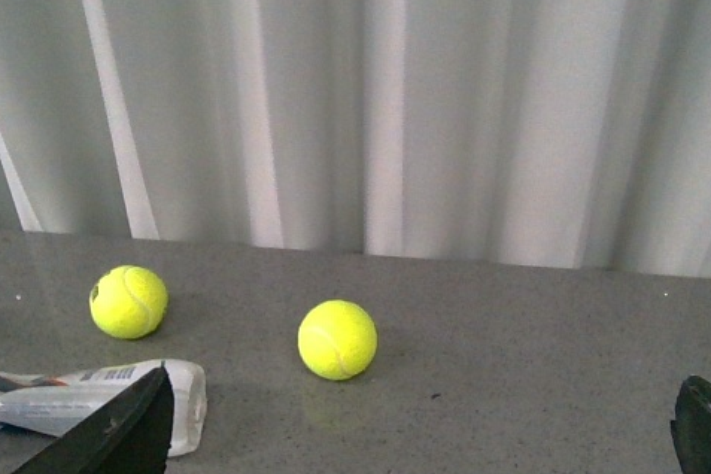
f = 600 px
Question: Where does the can at 43,400 sit laterally compared with the fingertips?
Answer: Left: 0.226 metres.

Question: vertical distance from gripper axis to the can at 43,400 (end-effector frame)?
Answer: Down: 0.215 metres.

Question: How far does the arm still need to advance before the fingertips are even with the can at 43,400?
Answer: 0.220 metres.

